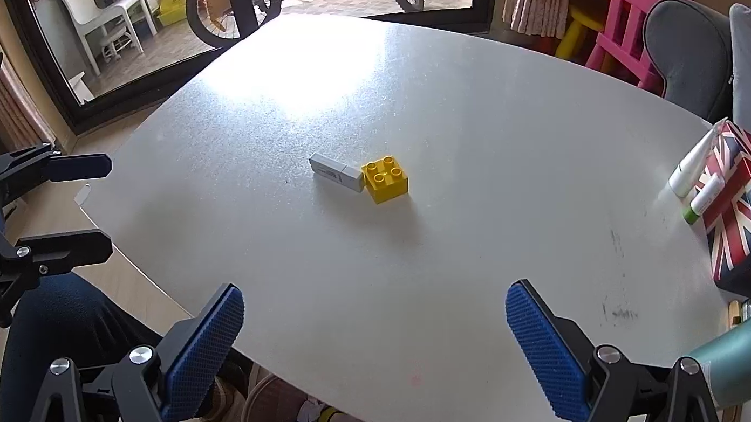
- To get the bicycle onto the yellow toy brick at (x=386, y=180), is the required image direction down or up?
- Down
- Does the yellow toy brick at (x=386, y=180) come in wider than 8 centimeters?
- No
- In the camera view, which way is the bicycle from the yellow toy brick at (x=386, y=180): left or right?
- Left
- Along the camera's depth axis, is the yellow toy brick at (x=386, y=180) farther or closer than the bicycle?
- Closer
